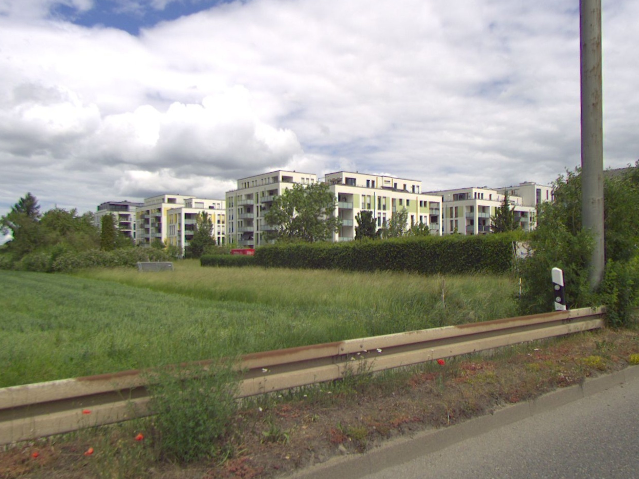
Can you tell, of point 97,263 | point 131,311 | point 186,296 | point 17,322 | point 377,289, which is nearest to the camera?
point 17,322

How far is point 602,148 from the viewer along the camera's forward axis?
24.8 ft

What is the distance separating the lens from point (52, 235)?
7949 cm

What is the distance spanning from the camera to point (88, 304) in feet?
71.8

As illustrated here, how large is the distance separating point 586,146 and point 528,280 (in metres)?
2.15

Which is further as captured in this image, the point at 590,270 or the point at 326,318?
the point at 326,318

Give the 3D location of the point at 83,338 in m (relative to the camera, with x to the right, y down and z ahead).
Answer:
(-5.88, 2.38, 12.61)

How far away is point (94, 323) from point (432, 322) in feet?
32.5

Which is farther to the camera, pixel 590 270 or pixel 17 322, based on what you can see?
pixel 17 322

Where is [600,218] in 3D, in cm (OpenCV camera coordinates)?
(465, -33, 844)

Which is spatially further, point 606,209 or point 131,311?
point 131,311

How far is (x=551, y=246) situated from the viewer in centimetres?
778

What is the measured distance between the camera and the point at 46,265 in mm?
60346

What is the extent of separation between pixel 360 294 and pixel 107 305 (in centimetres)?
1066

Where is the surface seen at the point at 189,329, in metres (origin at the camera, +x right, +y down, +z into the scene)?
(-3.24, 2.16, 12.61)

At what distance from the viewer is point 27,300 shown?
2280 centimetres

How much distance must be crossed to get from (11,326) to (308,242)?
43.7m

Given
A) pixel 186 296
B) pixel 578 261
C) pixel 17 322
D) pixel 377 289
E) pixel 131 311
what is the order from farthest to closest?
pixel 186 296 → pixel 377 289 → pixel 131 311 → pixel 17 322 → pixel 578 261

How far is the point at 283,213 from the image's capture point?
64228mm

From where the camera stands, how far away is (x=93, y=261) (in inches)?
2233

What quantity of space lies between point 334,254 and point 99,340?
39885 millimetres

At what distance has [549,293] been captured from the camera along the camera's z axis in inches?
294

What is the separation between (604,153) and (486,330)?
8.69 metres
